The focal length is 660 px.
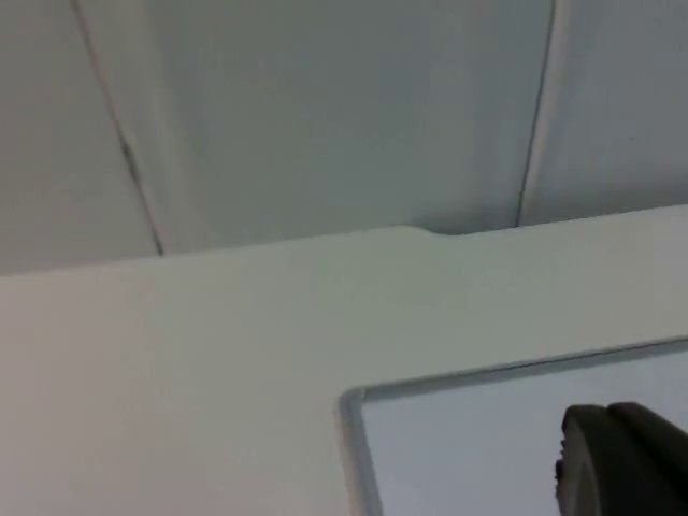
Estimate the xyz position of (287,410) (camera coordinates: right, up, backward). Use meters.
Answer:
(-0.051, -0.119, -0.559)

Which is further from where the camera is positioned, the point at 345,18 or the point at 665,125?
the point at 665,125

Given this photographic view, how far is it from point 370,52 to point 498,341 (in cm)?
28.6

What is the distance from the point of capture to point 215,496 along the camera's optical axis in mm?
502

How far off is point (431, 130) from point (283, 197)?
0.17m

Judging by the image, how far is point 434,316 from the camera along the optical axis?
2.090ft

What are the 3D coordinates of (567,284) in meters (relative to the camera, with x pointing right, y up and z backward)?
(0.220, -0.015, -0.668)

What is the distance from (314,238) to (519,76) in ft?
0.88

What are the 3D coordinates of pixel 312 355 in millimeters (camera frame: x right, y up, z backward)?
(-33, -78, -604)

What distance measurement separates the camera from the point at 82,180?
62.5cm

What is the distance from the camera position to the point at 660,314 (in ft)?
2.08

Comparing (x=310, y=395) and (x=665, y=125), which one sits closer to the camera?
(x=310, y=395)

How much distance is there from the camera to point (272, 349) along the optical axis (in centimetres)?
60.9

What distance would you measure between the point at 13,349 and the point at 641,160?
0.68 metres

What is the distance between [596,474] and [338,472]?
44.0 centimetres

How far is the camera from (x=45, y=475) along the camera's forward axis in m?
0.52

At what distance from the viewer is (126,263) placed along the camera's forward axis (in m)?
0.70

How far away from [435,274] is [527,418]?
0.19m

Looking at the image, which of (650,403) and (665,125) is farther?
(665,125)

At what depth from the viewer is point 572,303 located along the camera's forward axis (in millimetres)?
647

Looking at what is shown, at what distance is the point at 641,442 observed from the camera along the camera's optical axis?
101 mm
